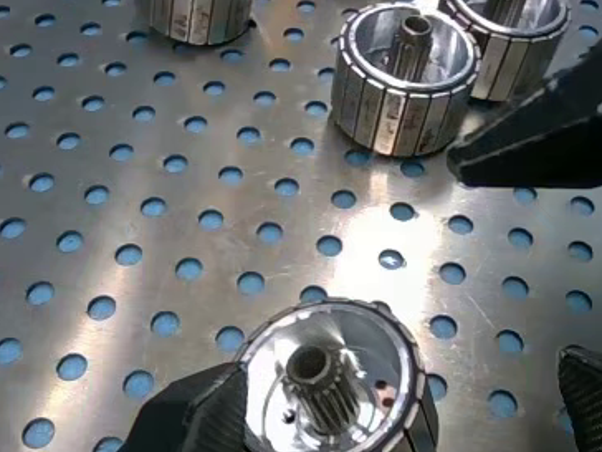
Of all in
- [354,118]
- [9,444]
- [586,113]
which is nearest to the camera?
[586,113]

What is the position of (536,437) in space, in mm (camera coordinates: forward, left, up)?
(122, -46, -42)

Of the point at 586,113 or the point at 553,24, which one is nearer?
the point at 586,113

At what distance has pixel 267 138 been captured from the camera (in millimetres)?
172

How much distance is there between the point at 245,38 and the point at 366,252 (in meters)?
0.084

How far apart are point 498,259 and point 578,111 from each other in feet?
0.269

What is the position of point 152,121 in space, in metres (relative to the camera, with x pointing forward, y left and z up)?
(0.175, 0.038, 0.027)

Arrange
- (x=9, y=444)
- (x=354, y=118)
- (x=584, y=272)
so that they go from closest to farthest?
1. (x=9, y=444)
2. (x=584, y=272)
3. (x=354, y=118)

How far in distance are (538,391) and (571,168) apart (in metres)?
0.068

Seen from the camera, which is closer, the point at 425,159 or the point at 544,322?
the point at 544,322

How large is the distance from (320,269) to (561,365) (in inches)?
2.26

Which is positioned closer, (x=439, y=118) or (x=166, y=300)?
(x=166, y=300)

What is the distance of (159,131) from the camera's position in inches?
6.80

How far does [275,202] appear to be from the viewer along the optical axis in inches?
6.24

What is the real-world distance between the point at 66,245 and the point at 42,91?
5.5cm

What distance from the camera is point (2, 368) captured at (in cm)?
13.1

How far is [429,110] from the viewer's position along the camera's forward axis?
0.161m

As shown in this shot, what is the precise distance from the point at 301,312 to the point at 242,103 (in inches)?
3.10

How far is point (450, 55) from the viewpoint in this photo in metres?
0.168

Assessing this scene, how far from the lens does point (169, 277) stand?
0.145 m

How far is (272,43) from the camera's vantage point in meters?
0.197

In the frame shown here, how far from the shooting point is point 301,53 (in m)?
0.194

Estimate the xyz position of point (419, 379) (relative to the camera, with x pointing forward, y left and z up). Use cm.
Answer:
(10.7, -2.0, -2.6)
